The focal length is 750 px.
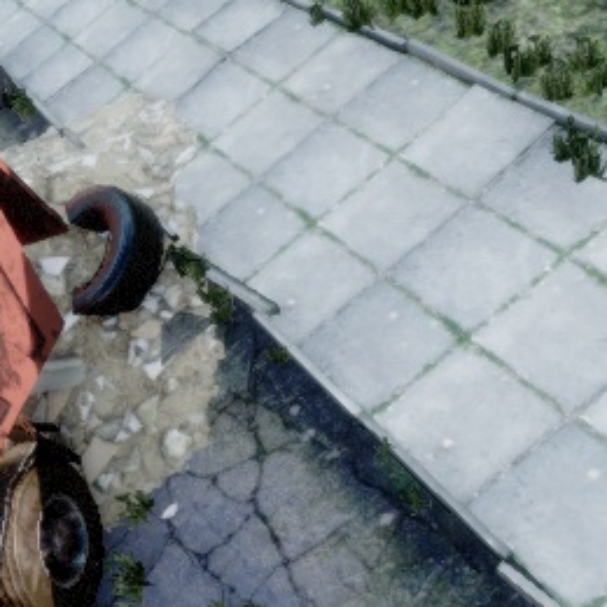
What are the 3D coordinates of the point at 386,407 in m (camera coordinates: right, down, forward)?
(0.61, 0.85, 6.06)

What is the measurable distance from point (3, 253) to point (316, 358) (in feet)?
9.05

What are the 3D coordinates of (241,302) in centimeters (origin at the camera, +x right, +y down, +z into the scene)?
(-62, 1, 716)

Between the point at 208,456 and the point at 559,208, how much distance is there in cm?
351

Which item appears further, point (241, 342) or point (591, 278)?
point (241, 342)

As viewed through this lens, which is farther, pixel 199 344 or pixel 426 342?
pixel 199 344

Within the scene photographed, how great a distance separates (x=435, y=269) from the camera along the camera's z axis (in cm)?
672

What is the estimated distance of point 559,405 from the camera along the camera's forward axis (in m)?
5.69

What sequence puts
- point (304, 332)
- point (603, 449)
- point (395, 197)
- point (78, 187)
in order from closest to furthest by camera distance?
point (603, 449)
point (304, 332)
point (395, 197)
point (78, 187)

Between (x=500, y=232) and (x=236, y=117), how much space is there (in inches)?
137

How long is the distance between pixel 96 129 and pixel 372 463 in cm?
595

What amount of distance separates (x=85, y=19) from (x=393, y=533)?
9.24 meters

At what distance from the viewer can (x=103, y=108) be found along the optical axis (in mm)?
9723

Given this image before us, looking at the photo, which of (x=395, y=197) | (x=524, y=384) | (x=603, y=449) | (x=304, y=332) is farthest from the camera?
(x=395, y=197)

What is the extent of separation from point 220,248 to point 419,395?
2697 mm

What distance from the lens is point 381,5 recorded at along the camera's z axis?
890 cm

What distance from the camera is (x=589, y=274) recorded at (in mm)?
6268

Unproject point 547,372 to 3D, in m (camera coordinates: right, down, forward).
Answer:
(1.73, 0.55, 5.87)

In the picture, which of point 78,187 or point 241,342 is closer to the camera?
point 241,342

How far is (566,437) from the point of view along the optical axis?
5.53 metres

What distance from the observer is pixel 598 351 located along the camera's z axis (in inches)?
231

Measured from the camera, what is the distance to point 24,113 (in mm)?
10211

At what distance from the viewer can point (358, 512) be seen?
5590mm
